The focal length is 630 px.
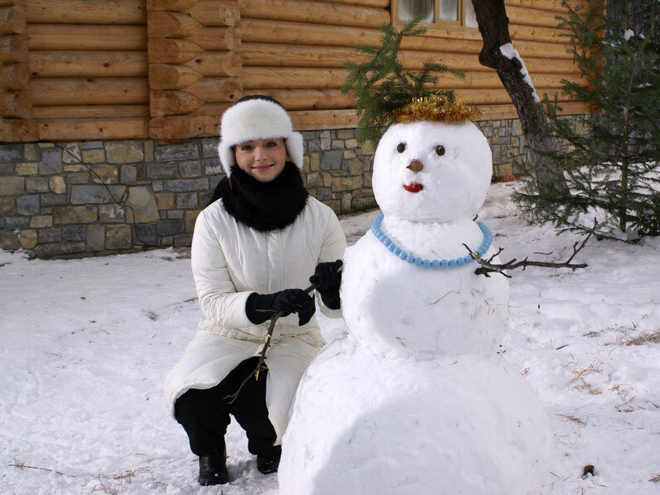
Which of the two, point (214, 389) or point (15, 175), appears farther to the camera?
point (15, 175)

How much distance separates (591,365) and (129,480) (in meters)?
2.31

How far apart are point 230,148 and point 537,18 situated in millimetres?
9678

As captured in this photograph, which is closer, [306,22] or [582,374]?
[582,374]

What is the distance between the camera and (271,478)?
2555mm

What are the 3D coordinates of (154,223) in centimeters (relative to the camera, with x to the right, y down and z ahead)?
(-188, -25, 679)

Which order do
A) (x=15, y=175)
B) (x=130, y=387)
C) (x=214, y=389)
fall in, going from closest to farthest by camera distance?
1. (x=214, y=389)
2. (x=130, y=387)
3. (x=15, y=175)

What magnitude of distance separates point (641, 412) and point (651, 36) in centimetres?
382

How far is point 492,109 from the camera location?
10.4 m

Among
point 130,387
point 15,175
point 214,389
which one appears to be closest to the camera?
point 214,389

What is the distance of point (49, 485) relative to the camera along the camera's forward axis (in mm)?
2650

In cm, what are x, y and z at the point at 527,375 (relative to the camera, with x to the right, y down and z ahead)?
(106, 69, 337)

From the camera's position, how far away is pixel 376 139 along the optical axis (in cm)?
263

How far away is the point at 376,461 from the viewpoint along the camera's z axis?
1757 mm

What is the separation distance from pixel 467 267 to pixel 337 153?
21.2ft

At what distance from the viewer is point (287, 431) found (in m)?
2.06

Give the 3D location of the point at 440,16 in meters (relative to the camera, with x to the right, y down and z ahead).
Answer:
(1.64, -3.43, 9.39)

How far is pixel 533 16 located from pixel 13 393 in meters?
9.95

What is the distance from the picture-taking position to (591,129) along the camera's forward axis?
5.33 metres

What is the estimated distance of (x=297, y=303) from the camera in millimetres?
2164

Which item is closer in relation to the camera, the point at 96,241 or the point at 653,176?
the point at 96,241

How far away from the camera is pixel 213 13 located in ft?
21.5

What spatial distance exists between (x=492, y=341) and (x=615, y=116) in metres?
3.87
